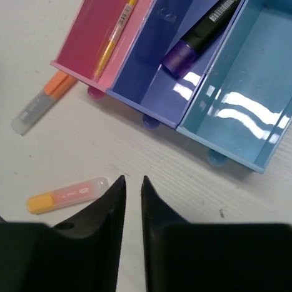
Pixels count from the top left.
In reality, the purple cap at x=180, y=59 is 33 millimetres wide.
The depth of the grey-orange marker at x=44, y=103 is 328 millimetres.
distance from the orange-pink highlighter at x=67, y=194 to the purple cap at x=180, y=59 is roughly 207 millimetres
In the comparison between the cyan bin at x=256, y=87 and the orange-pink highlighter at x=67, y=194, the closer to the camera is the cyan bin.
